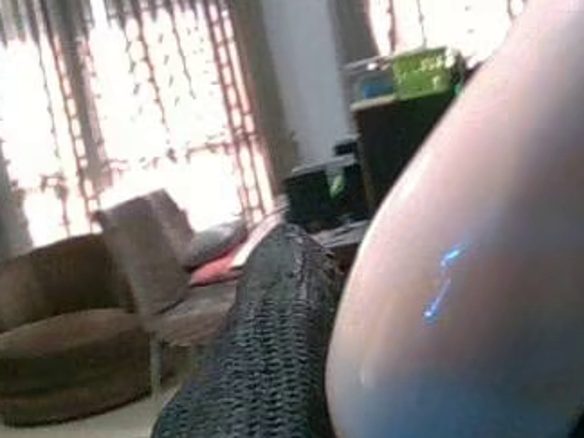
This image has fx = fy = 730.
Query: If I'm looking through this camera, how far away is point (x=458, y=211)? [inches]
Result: 2 inches
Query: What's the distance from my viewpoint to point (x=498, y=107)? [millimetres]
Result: 59 millimetres
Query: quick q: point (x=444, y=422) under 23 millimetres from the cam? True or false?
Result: false
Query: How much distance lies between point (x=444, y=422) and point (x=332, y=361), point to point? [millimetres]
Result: 12 millimetres
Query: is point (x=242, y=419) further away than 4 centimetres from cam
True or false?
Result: true
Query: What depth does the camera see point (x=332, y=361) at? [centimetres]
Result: 6 centimetres
